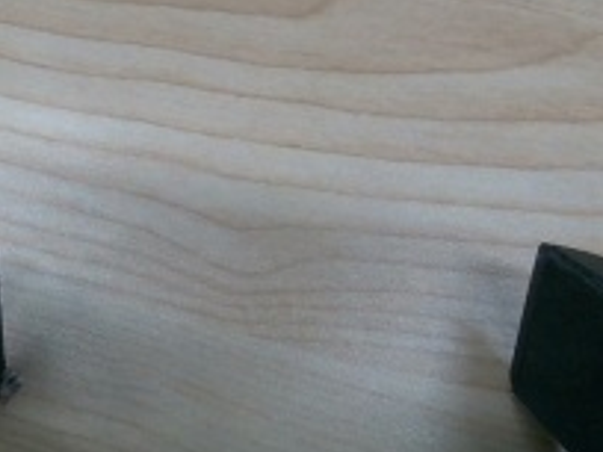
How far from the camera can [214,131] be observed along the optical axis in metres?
0.123

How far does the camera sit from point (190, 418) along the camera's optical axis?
9.6 centimetres

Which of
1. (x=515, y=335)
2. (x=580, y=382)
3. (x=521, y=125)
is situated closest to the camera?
(x=580, y=382)

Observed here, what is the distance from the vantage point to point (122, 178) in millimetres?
115

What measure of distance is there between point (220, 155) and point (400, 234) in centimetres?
3.6

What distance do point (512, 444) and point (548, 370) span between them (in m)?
0.019

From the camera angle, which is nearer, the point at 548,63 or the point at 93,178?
the point at 93,178

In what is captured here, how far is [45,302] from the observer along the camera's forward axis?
0.332 feet

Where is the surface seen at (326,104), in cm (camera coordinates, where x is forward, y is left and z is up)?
(13.0, -0.4, 2.4)

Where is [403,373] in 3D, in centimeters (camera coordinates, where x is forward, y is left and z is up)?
(10.4, -1.6, -2.3)

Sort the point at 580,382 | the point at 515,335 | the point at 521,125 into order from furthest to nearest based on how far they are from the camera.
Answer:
the point at 521,125 > the point at 515,335 > the point at 580,382

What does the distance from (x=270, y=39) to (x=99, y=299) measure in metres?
0.067

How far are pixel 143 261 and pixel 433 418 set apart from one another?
0.053 metres

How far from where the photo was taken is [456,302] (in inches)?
4.41

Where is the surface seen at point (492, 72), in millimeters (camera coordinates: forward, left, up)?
(139, -38, 31)

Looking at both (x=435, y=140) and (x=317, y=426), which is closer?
(x=317, y=426)

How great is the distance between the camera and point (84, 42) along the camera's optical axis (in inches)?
5.13

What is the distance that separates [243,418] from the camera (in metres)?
0.097

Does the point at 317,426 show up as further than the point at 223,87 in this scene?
No

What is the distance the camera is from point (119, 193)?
0.373ft

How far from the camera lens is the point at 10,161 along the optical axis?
0.114 meters

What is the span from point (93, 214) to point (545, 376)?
0.246ft
